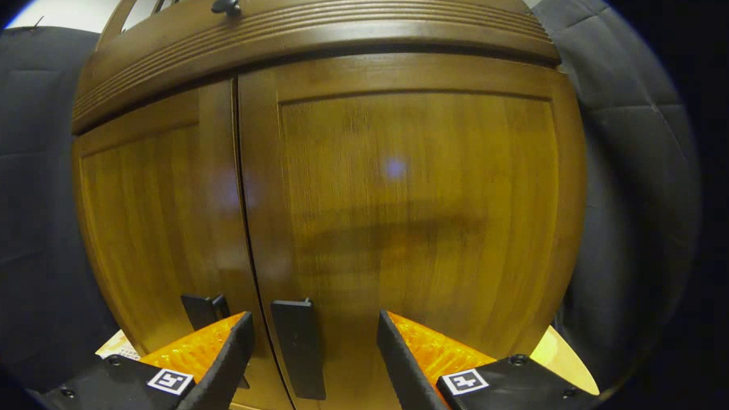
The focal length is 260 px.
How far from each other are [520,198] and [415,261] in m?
0.093

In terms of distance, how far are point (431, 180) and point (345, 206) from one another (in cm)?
6.0

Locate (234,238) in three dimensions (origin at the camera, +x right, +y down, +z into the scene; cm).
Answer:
(-9.9, 3.0, 17.8)

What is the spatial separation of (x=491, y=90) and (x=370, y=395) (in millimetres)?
340

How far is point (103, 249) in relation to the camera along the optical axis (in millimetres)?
188

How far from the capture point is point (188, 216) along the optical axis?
0.176 metres

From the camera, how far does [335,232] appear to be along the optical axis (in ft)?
0.567

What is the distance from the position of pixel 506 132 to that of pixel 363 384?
0.934ft

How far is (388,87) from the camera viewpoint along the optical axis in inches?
6.01

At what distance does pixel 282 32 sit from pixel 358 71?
7.2 centimetres

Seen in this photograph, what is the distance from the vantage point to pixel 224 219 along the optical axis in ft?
0.574

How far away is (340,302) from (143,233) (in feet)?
0.667

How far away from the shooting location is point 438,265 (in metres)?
0.175

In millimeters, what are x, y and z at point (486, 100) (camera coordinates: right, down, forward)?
(88, -80, 151)

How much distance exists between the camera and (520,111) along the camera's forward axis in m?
0.150

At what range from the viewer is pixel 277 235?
6.90 inches

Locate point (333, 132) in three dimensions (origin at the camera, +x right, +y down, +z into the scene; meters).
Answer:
(-0.019, -0.053, 0.160)

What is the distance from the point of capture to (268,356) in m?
0.201
